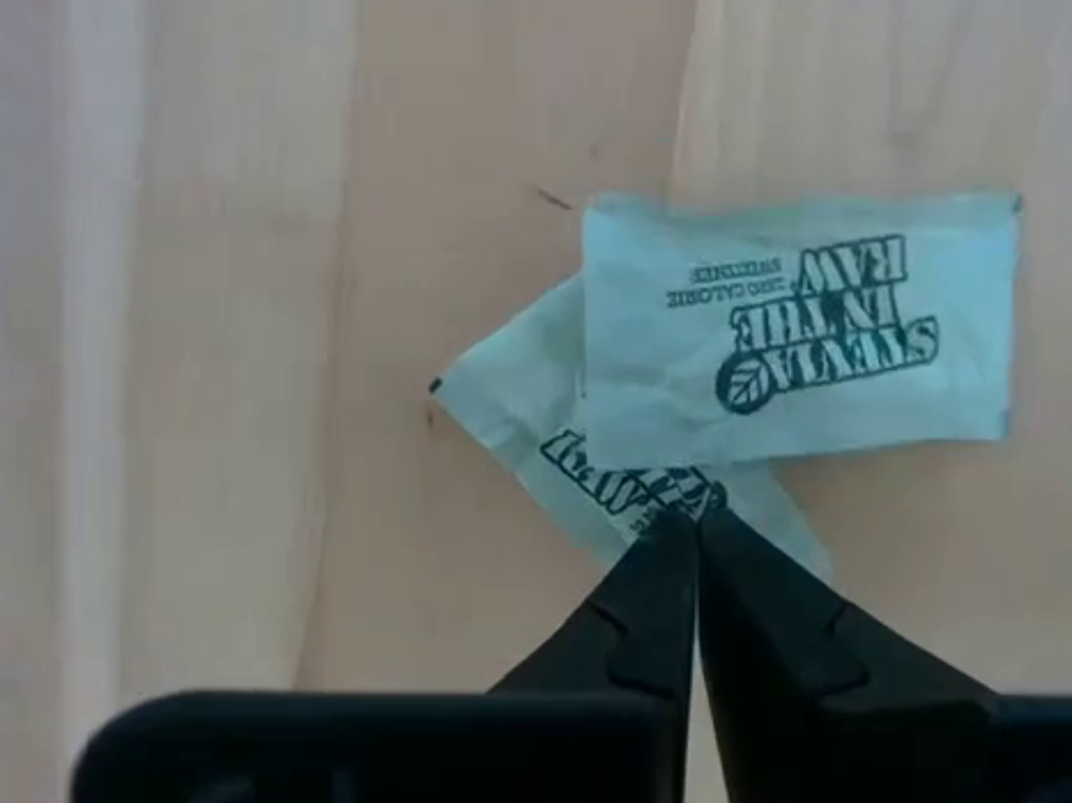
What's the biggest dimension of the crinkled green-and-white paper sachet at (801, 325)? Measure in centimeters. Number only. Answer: 6.0
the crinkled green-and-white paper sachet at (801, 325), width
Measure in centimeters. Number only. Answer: 3.4
